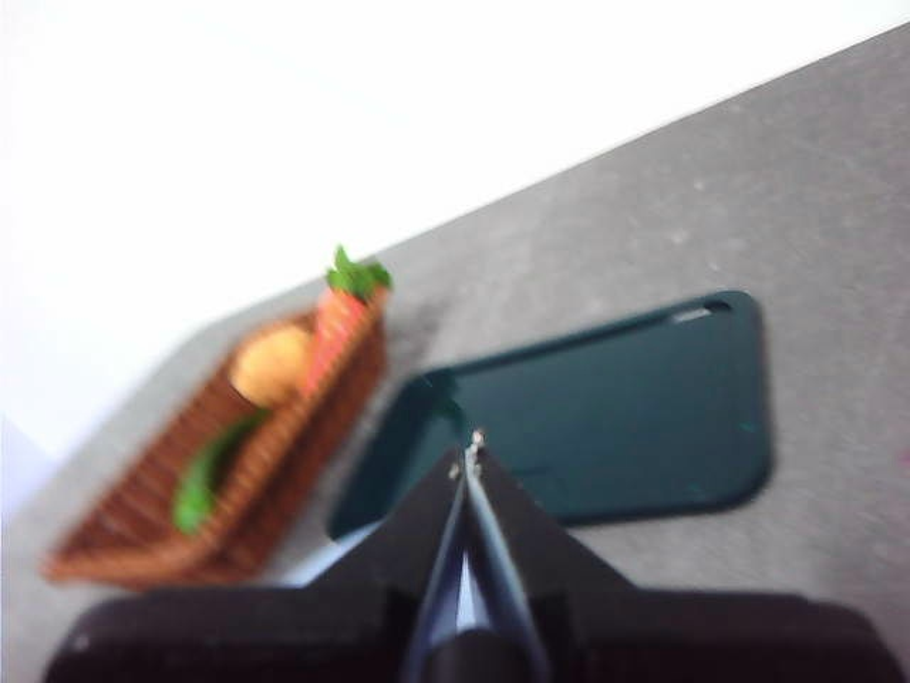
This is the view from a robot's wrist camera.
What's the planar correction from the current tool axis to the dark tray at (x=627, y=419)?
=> right: 8.9 cm and down: 9.5 cm
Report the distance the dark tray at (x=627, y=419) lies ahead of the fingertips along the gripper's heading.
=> around 19.6 cm
